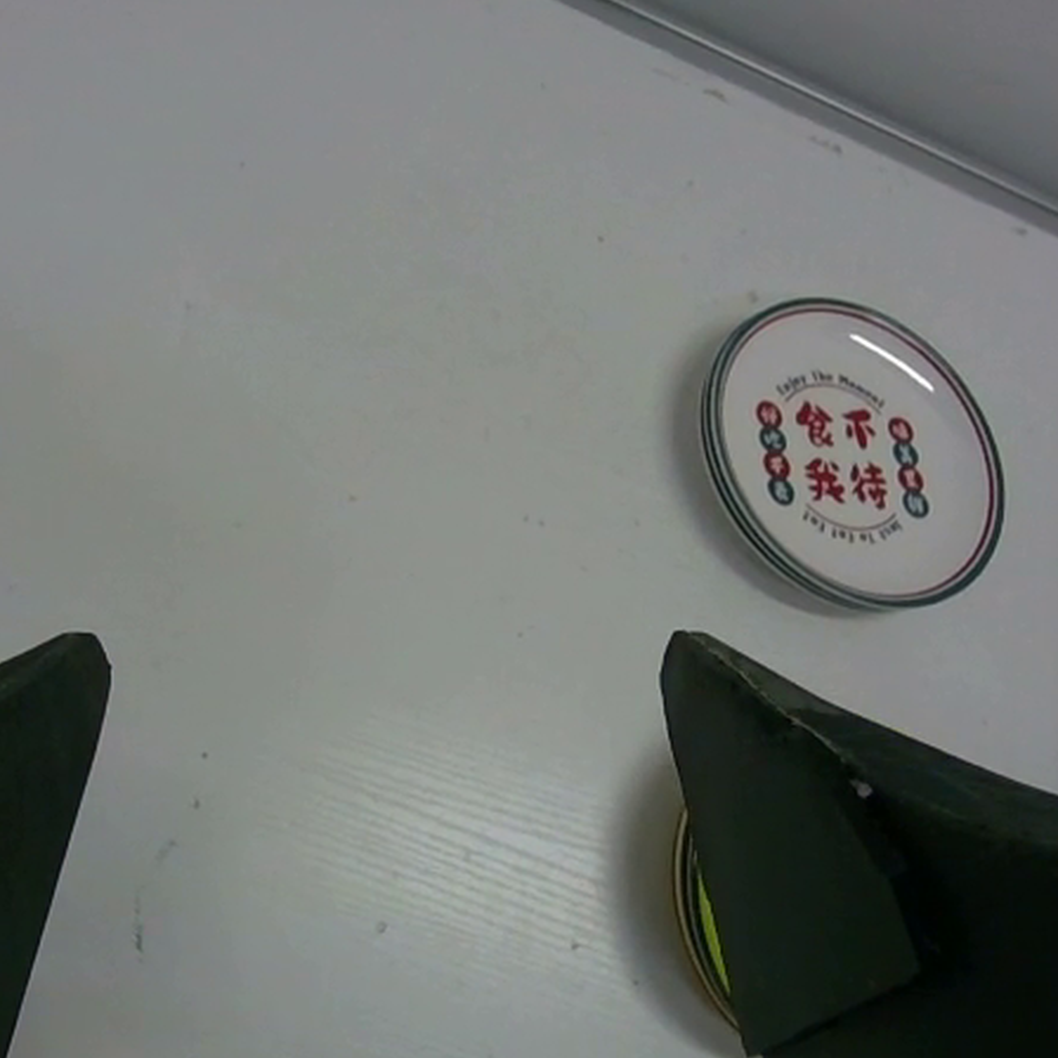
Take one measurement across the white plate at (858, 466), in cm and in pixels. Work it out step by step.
Actual span ≈ 17.1 cm
Opposite edges: (757, 314), (945, 595)
Apparent span = sqrt((945 - 757)^2 + (595 - 314)^2) = 338 px
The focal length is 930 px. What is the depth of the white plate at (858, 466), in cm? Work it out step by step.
Distance from the camera = focal length * actual span / apparent span = 930 * 17.1 / 338 = 47.1 cm
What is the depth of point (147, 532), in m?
0.398
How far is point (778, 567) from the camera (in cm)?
44.7
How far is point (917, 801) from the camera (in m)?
0.078
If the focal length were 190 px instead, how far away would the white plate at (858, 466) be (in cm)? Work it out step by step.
Distance from the camera = focal length * actual span / apparent span = 190 * 17.1 / 338 = 9.6 cm
